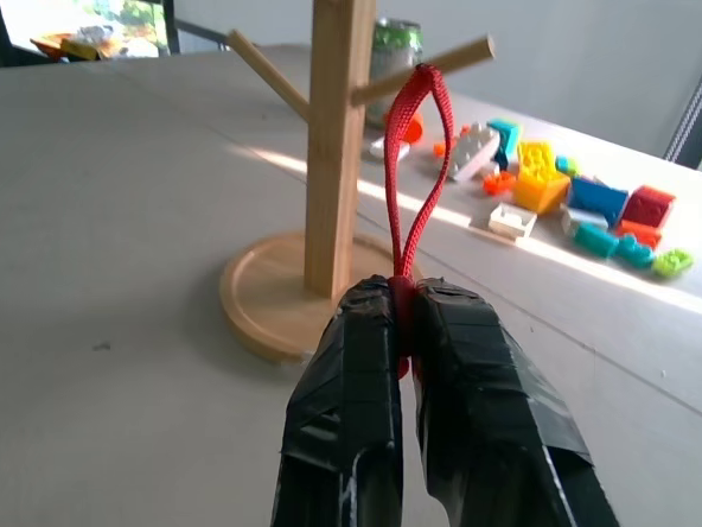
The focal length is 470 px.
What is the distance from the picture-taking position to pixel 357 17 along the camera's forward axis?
19.7cm

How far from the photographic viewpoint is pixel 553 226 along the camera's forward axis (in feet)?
1.299

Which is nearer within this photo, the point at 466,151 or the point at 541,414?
the point at 541,414

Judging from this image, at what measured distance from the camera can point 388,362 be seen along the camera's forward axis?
0.067 m

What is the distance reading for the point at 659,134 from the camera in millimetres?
776

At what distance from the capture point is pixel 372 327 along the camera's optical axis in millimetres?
74

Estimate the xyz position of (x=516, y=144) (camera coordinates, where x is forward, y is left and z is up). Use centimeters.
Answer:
(53.7, -19.1, 13.8)

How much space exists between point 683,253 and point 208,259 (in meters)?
0.354

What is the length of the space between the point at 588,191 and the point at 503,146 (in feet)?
0.434

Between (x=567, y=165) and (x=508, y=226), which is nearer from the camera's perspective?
(x=508, y=226)

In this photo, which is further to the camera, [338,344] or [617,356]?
[617,356]

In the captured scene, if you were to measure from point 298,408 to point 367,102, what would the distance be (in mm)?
186

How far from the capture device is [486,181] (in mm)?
439

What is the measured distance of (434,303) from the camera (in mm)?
80

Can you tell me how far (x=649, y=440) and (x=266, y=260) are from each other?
226 mm

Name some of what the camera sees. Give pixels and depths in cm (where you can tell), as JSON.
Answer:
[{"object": "strap", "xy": [409, 175]}, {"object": "wooden tree stand", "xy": [340, 113], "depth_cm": 21.6}]

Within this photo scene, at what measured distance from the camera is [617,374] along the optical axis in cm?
25.2

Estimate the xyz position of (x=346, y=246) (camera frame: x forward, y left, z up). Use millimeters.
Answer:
(267, 2, 10)
